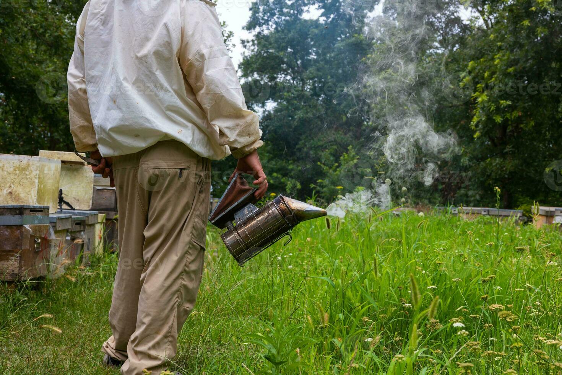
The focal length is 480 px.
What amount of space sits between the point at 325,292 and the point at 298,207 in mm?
753

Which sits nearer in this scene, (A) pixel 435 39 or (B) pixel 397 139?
(B) pixel 397 139

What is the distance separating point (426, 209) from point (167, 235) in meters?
6.54

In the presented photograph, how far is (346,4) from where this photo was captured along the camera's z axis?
68.1 ft

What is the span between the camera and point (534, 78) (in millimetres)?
13453

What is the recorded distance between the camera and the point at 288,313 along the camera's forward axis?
2.72 metres

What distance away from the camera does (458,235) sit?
179 inches

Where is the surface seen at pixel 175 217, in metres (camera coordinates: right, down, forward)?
(-0.48, 0.14, 2.15)

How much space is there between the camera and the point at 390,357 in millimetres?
2271

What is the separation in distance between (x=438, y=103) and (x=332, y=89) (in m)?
5.25

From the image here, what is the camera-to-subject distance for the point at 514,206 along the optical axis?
1761 centimetres

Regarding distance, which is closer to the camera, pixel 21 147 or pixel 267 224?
pixel 267 224

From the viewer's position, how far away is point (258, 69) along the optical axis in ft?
71.4

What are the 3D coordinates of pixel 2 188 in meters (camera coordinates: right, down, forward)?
(-2.16, 0.01, 3.70)

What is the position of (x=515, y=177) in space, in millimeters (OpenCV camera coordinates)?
(8194, -341, 16672)

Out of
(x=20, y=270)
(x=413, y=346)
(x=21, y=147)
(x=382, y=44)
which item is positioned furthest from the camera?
(x=21, y=147)

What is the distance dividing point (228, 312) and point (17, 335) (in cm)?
126

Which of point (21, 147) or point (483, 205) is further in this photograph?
point (483, 205)

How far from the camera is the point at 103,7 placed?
225cm

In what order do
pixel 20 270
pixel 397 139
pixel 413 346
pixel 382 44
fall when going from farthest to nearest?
pixel 382 44
pixel 397 139
pixel 20 270
pixel 413 346

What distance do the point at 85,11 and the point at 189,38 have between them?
67 cm

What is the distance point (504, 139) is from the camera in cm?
1717

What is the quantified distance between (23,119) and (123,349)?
12757 millimetres
